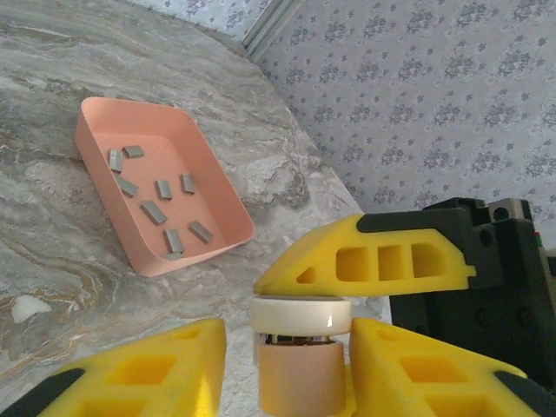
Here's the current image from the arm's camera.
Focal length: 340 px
from the fingertips, is the salmon tray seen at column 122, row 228 under 17cm away
Reply YES or NO.
Answer: NO
Find the distance between the stapler and the camera.
Answer: about 7.9cm
Could you tell me how far to the left or right the stapler is from the fingers?
Answer: right by 0.3cm
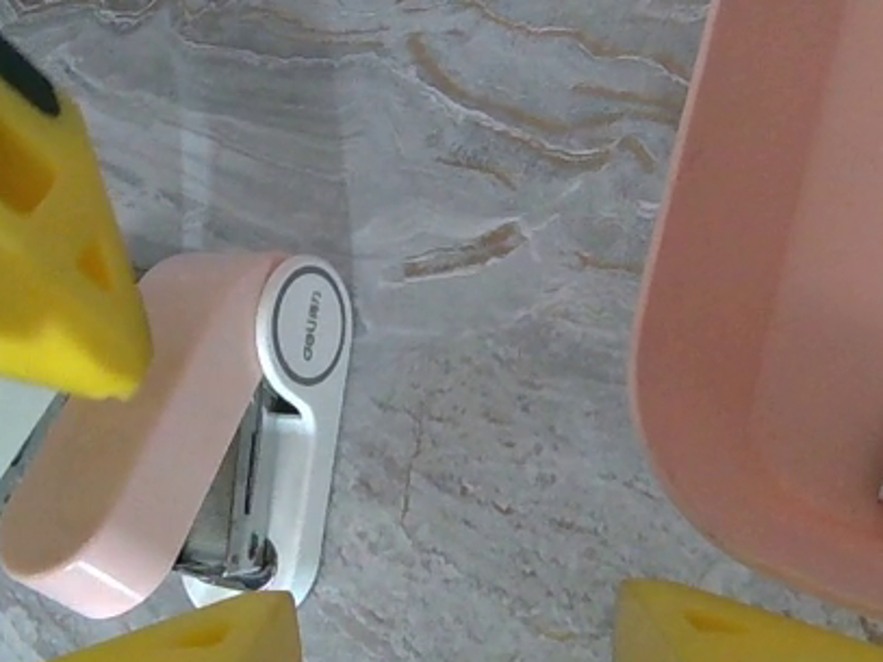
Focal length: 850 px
from the fingertips, is the stapler seen at column 194, row 448 under 3.7cm away
Reply YES or NO.
Answer: NO
Find the distance between the salmon tray seen at column 727, row 326 and the camera.
Answer: about 11.5cm
Could you tell me how far to the left or right the salmon tray seen at column 727, row 326 is from the fingers?
Answer: right by 3.7cm
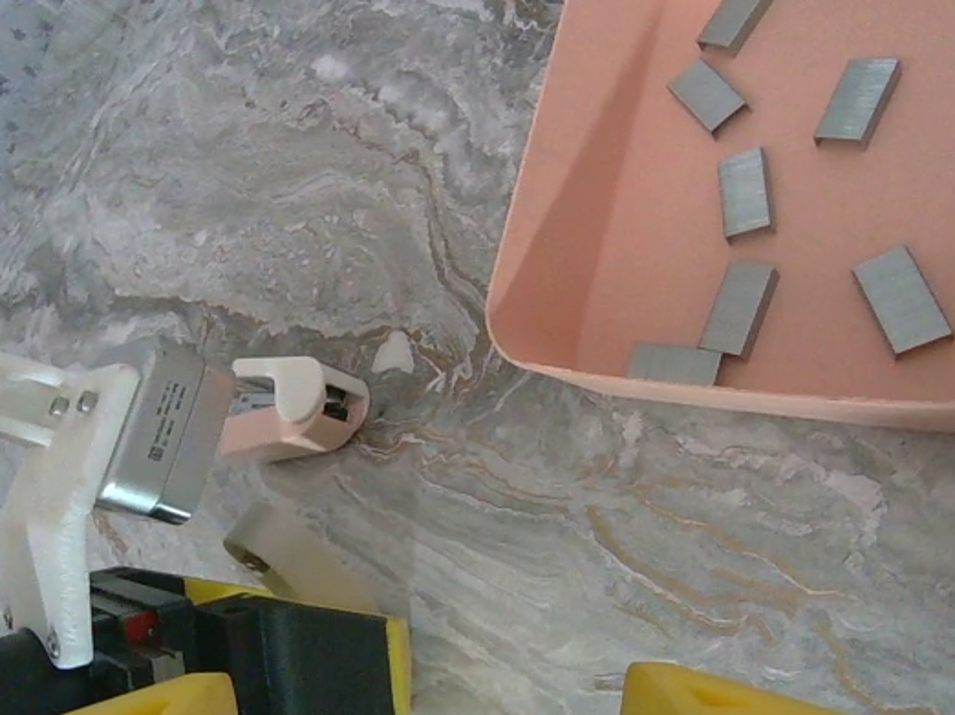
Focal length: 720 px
from the fingertips, is the small pink stapler under 14cm away
Reply YES or NO.
Answer: NO
Find the distance between the staples and the camera.
Answer: about 20.3cm
Could you tell me how far to the left or right the staples is from the fingers?
Answer: right by 9.2cm
